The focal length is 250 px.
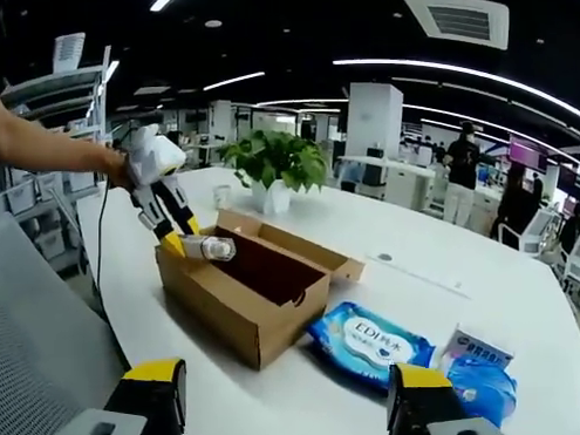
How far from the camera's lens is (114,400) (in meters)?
0.052

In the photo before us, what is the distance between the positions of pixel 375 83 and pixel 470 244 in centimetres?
523.2

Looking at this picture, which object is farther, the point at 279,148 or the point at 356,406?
the point at 279,148

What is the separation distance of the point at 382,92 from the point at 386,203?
477.3 cm

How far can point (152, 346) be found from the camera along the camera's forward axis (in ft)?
0.979

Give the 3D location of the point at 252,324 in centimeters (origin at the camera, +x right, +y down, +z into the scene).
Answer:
(-4.2, 11.9, 25.7)

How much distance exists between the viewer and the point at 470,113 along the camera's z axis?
451.1 centimetres

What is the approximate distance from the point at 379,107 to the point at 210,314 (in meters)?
5.647

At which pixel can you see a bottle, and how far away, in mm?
(212, 249), 334 mm

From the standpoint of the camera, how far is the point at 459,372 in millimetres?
211

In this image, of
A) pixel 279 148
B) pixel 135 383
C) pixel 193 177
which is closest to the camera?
pixel 135 383

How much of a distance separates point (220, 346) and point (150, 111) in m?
6.811

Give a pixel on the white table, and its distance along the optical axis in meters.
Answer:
(322, 415), 0.222 meters

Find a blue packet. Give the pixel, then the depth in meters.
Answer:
(367, 342), 0.295 meters

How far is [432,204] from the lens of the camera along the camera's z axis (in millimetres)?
2872

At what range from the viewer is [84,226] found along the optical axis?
2.419 feet

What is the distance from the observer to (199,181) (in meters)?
1.449

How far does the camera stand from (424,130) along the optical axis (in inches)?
216.03

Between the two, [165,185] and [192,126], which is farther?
[192,126]

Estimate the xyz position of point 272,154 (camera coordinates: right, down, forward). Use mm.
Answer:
(-56, -207, 788)

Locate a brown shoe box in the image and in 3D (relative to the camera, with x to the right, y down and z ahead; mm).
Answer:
(252, 284), at (-74, 131, 473)
